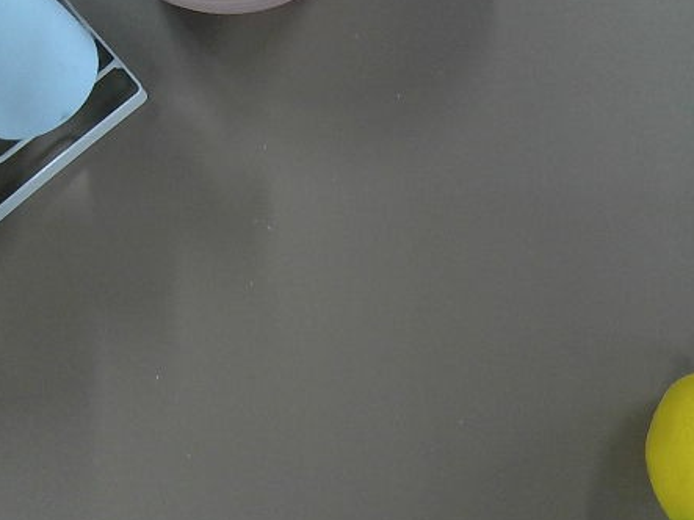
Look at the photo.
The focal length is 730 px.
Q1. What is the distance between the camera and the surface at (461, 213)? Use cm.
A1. The camera is 45.5 cm from the surface at (461, 213).

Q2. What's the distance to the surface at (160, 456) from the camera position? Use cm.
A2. About 43.1 cm.

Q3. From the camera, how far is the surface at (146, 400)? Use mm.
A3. It's 436 mm away.

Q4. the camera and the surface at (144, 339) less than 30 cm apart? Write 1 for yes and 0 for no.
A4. 0

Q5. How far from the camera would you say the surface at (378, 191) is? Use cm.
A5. It's roughly 45.6 cm from the lens.

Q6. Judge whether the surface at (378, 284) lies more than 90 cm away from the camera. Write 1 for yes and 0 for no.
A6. 0

